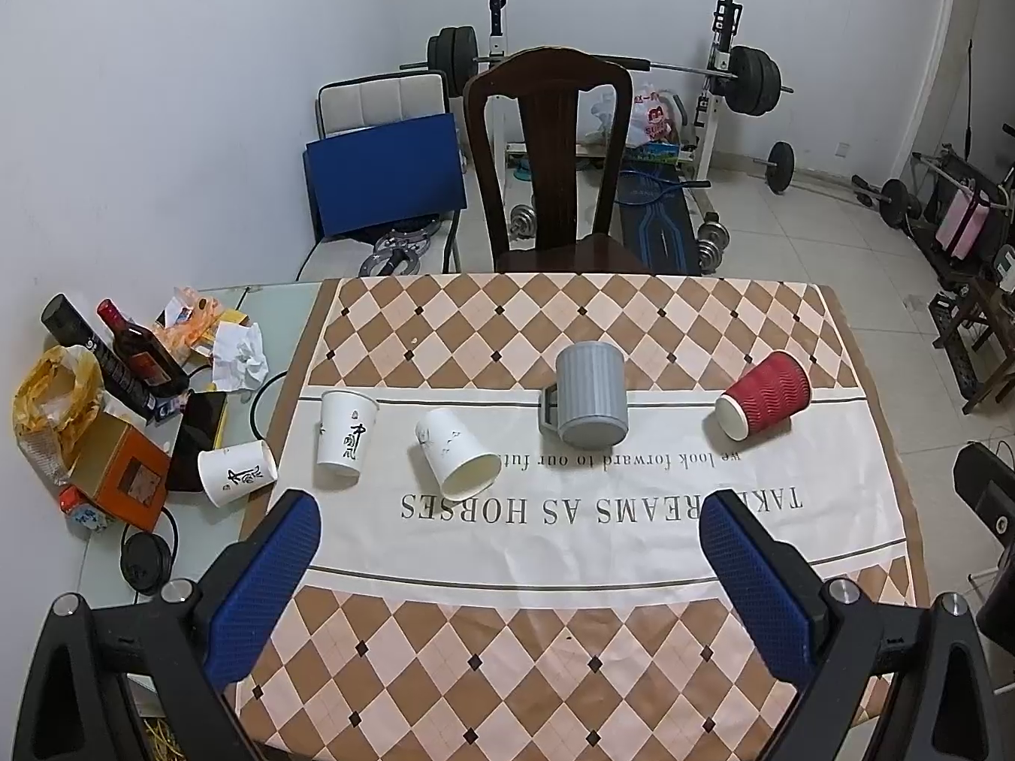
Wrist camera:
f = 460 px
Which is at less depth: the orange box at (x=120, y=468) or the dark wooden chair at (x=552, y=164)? The orange box
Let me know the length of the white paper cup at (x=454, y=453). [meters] 0.103 m
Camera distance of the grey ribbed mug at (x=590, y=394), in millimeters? 492 mm
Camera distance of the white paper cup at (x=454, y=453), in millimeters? 466 mm
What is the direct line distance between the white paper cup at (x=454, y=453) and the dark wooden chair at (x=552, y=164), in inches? 34.0 in
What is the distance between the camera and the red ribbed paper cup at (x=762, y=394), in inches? 19.2 in
